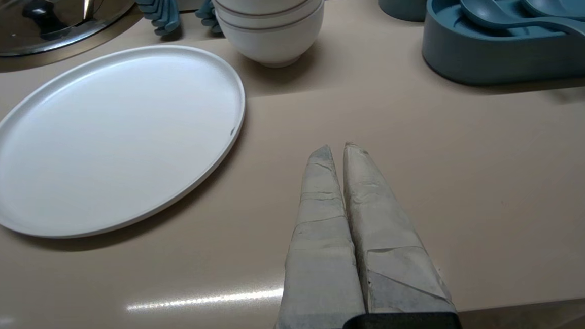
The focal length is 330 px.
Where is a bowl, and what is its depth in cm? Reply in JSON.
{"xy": [274, 46], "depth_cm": 32.4}
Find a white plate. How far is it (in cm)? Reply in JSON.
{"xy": [118, 135], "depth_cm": 32.2}
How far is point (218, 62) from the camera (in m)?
0.36
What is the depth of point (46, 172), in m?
0.30
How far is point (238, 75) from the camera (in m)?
0.34
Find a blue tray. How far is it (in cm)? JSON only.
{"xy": [479, 56], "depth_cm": 30.4}
